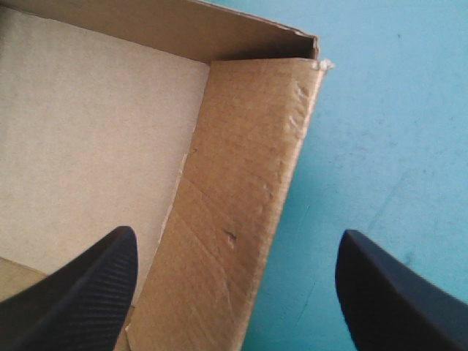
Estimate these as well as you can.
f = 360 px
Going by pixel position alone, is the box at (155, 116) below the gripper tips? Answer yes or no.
No

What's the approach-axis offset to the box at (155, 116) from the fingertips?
139 mm

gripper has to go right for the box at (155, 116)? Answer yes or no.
No

